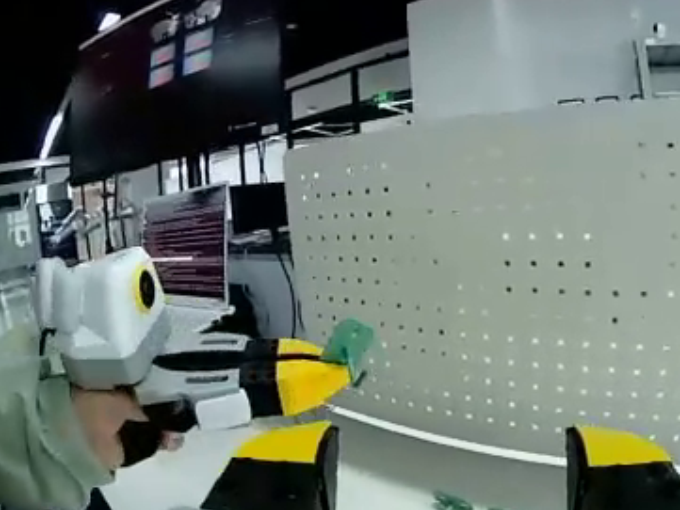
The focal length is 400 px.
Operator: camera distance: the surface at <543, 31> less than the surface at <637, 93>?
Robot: no
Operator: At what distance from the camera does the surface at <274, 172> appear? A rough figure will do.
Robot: 16 feet
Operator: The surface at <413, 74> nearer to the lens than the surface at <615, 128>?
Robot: no
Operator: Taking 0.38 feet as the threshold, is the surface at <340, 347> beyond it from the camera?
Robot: yes
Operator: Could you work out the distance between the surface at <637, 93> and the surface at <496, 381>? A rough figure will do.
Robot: 9 feet
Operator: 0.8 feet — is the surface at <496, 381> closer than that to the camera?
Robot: no
